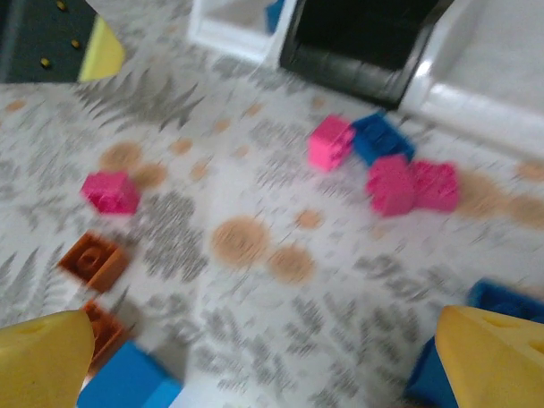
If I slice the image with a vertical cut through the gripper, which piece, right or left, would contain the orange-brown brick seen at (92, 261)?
left
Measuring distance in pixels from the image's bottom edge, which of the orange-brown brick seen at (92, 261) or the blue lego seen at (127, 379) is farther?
the orange-brown brick
